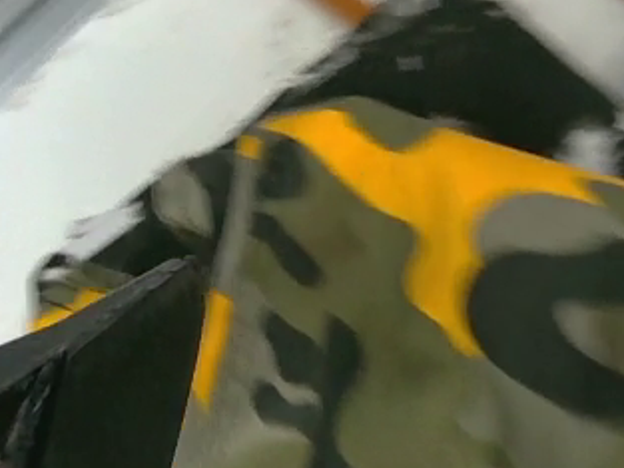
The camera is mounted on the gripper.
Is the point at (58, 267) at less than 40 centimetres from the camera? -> yes
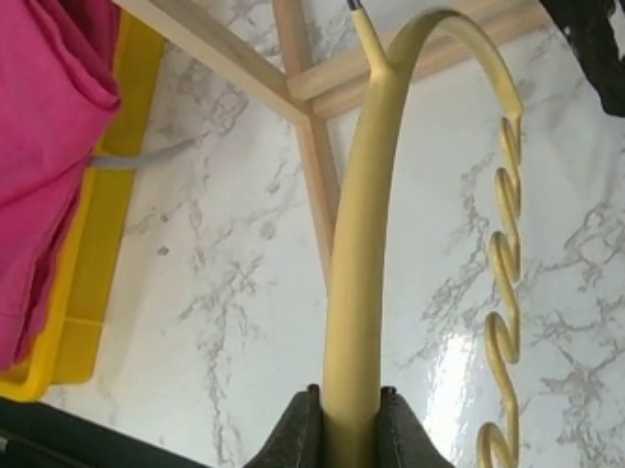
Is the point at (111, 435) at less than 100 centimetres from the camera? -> yes
